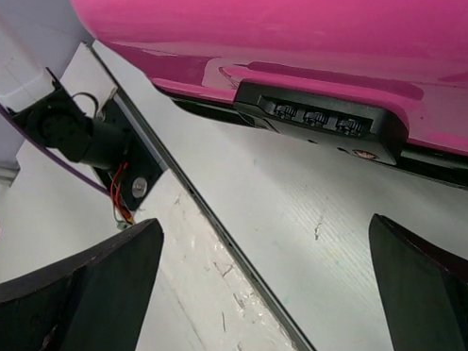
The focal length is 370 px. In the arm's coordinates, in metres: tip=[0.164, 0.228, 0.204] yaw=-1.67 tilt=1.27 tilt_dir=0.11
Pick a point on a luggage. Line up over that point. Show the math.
Luggage: at (352, 21)
Where the gripper would land: (402, 261)
Gap right in the image ≈ 0.051 m (measured parallel to the ground, though from here the point appears left of the landing spot)
Gap up in the image ≈ 0.058 m
Image right, in the arm's axes = (cos(yaw), sin(yaw)) = (cos(-1.67), sin(-1.67)) = (-0.099, -0.995)
Image up, in the arm's axes = (-sin(yaw), cos(yaw)) = (0.995, -0.099)
Move = gap right × image right + gap up × image up = 0.051 × (-0.099, -0.995) + 0.058 × (0.995, -0.099) = (0.053, -0.056) m
New position = tip + move = (0.164, 0.228) + (0.053, -0.056) = (0.217, 0.172) m
Length of the move = √(0.053² + (-0.056)²) = 0.077 m
Lined up before moving (within 0.02 m)? 0.077 ≥ 0.02, so no
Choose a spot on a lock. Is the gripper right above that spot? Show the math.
Lock: at (320, 121)
Where the gripper would land: (402, 261)
Gap right in the image ≈ 0.024 m (measured parallel to the ground, though from here the point appears left of the landing spot)
Gap up in the image ≈ 0.041 m
Image right, in the arm's axes = (cos(yaw), sin(yaw)) = (cos(-1.67), sin(-1.67)) = (-0.099, -0.995)
Image up, in the arm's axes = (-sin(yaw), cos(yaw)) = (0.995, -0.099)
Move = gap right × image right + gap up × image up = 0.024 × (-0.099, -0.995) + 0.041 × (0.995, -0.099) = (0.038, -0.028) m
New position = tip + move = (0.164, 0.228) + (0.038, -0.028) = (0.202, 0.200) m
Length of the move = √(0.038² + (-0.028)²) = 0.047 m
Lined up (within 0.02 m)? 0.047 ≥ 0.02, so no
